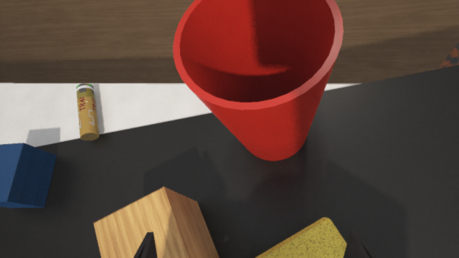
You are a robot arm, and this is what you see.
The approach-axis offset between the TCP and the battery is 0.137 m.
The block near [24, 175] sits 0.221 m from the camera.
The block near [161, 218] is positioned to the gripper's left.
In the pointing direction, the distance still to close between the jaws and the cup is 0.096 m.
Only counting the approach direction, the block near [161, 218] is forward of the fingertip plane by 0.025 m.
The side offset from the fingertips to the block near [24, 175] works out to 0.162 m to the left.
Compared with the jaws, the battery is off to the left.
